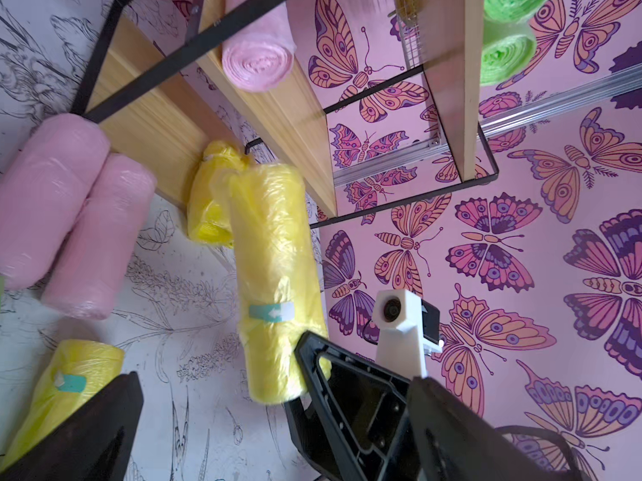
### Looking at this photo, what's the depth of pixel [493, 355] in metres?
0.702

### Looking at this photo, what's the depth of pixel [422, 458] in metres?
0.107

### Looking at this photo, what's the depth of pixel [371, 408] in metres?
0.186

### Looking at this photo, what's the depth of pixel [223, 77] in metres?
0.208

